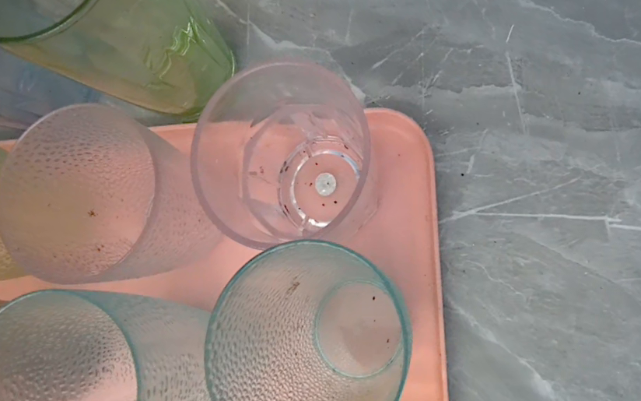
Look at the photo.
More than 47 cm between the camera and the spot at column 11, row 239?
No.

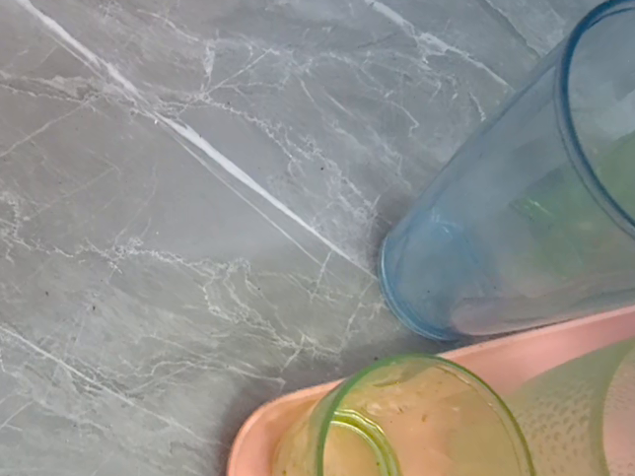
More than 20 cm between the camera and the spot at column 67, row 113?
Yes.

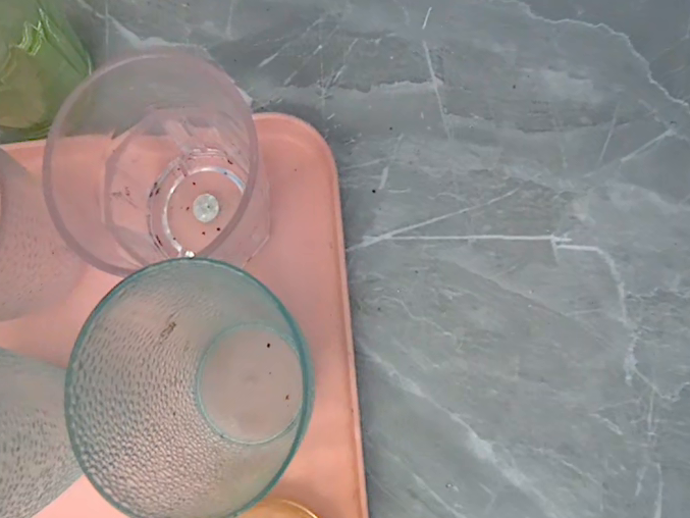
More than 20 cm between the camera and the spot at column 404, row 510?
Yes.

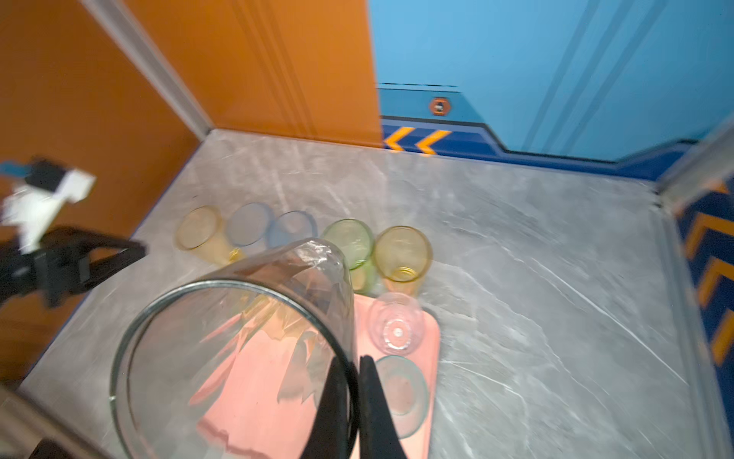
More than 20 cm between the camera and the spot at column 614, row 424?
Yes.

